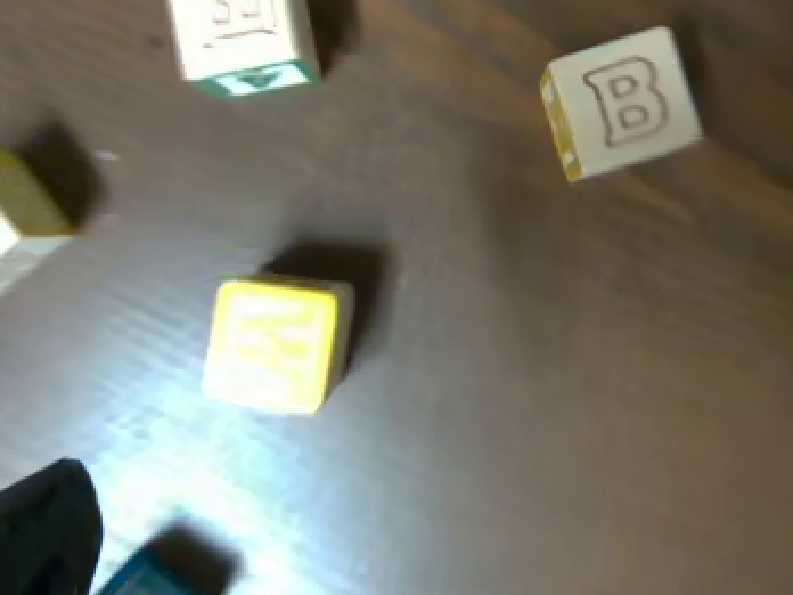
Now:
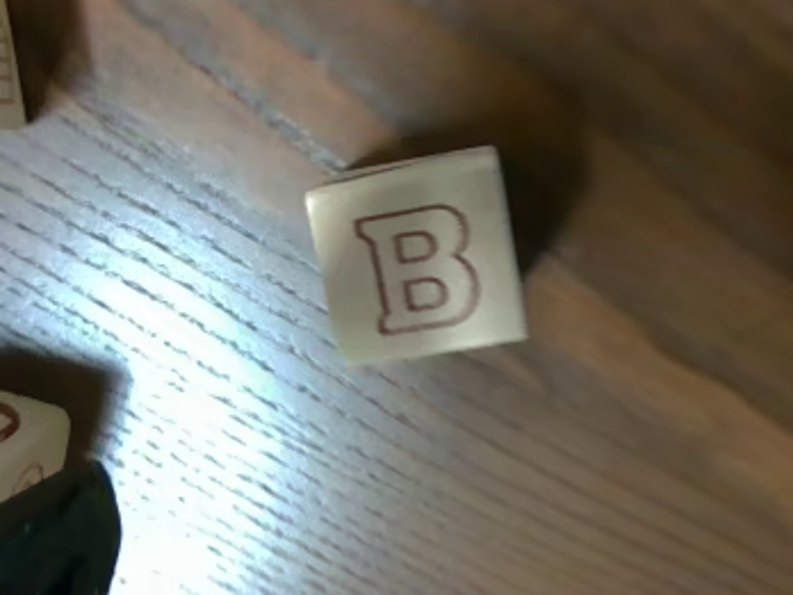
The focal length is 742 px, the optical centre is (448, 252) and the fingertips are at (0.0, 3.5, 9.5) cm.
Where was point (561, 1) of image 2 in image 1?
out of view
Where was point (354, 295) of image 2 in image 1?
[587, 123]
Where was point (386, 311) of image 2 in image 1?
[609, 130]
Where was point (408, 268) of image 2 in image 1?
[620, 100]
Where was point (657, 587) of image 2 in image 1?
out of view
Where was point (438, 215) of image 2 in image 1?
[635, 64]
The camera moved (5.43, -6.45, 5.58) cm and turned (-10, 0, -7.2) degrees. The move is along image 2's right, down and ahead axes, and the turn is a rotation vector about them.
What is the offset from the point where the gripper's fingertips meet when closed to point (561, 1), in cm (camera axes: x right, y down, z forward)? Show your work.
Same point in image 1: out of view, so can't triangulate
Estimated depth ≈ 13.7 cm
Right of the camera = (x - centre x) × depth / focal length = (561 - 448) × 13.7 / 742 = 2.1 cm
Down from the camera = (y - centre y) × depth / focal length = (1 - 252) × 13.7 / 742 = -4.6 cm
From the fingertips = (right, down, depth) - fingertips = (2.1, -4.6, 13.7) - (0.0, 3.5, 9.5) = (2.1, -8.1, 4.2) cm
Between the fingers? no
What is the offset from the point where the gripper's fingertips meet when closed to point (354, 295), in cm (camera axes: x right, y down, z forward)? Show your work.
Same point in image 1: (587, 123)
Lens distortion: small
With the camera's turn undone = (587, 123) rotated by (10, 0, 7.2) degrees = (617, 4)
Disparity in y = 4 - 295 = -291 px
Pixels from centre = 4 - 252 = -248 px
Depth = (focal length × move down - pixels from centre × move ahead) / disparity = (742 × (-6.45) - (-248) × 5.58) / (-291) = (-4785.9 - (-1383.84)) / (-291) = -3402.06 / (-291) = 11.7 cm
Right of the camera = (x - centre x) × depth / focal length = (354 - 448) × 11.7 / 742 = -1.5 cm
Down from the camera = (y - centre y) × depth / focal length = (295 - 252) × 11.7 / 742 = 0.7 cm
From the fingertips = (right, down, depth) - fingertips = (-1.5, 0.7, 11.7) - (0.0, 3.5, 9.5) = (-1.5, -2.8, 2.2) cm
Between the fingers? no
